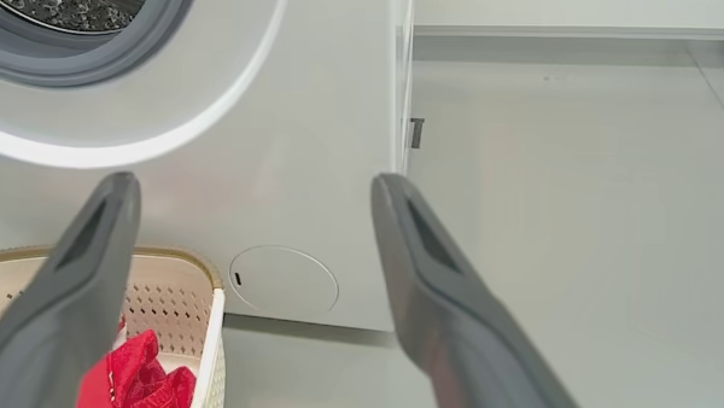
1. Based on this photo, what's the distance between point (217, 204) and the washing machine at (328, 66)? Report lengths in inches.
About 6.8 inches
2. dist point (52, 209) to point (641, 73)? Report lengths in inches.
About 37.9 inches
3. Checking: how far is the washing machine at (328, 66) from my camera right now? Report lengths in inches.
About 17.0 inches
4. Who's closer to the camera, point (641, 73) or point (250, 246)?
Point (250, 246)
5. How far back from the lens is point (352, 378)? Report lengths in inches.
About 24.1 inches
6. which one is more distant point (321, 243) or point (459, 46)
Point (459, 46)
